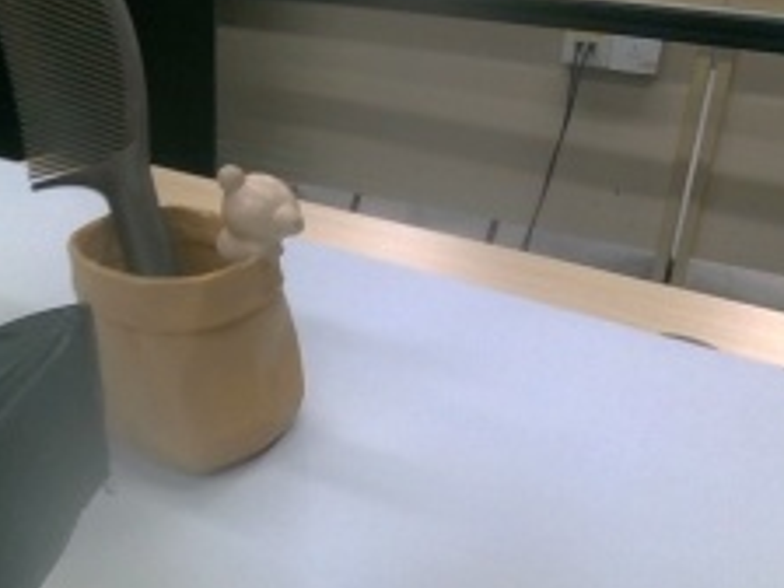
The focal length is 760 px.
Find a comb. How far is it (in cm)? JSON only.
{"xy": [64, 22], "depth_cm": 30.2}
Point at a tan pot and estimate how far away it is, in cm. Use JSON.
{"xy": [197, 337], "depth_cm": 25.5}
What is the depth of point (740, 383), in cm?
33.8
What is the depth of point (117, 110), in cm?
29.5
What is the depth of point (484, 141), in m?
1.563
